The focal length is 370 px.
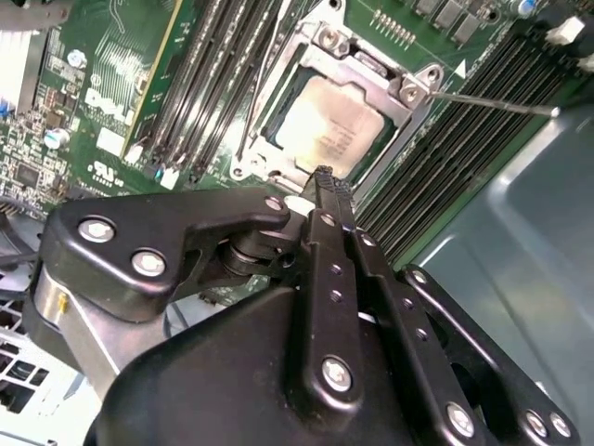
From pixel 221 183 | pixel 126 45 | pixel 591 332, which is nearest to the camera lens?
pixel 591 332

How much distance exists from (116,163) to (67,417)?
0.135 m

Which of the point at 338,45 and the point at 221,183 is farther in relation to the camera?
the point at 221,183

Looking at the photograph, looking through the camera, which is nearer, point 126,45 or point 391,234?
point 126,45

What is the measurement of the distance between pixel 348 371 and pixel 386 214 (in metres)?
0.155

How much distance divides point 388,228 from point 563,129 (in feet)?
0.322

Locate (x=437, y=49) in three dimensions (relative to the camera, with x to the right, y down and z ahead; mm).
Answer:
(65, -78, 167)

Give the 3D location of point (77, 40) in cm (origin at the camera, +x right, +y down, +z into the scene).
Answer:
(-10.2, -8.5, 17.0)

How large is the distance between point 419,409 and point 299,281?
0.132ft

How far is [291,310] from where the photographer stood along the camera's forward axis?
8.2 cm

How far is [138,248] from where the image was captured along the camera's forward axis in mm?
71

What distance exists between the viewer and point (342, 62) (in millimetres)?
164

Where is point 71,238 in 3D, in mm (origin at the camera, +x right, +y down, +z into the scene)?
(-40, 3, 65)

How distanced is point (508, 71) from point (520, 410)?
15.0 cm

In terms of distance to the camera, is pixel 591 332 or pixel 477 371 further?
pixel 591 332

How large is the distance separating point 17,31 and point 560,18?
0.202m

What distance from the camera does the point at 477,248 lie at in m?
0.187

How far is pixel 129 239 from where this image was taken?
0.072 meters

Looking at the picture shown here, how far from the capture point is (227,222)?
9.6 cm

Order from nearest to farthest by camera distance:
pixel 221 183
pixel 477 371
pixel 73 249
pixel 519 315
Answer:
pixel 73 249 < pixel 477 371 < pixel 519 315 < pixel 221 183

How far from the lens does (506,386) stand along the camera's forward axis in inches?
3.43

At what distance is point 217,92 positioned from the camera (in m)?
0.178

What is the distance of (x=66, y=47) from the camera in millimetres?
172
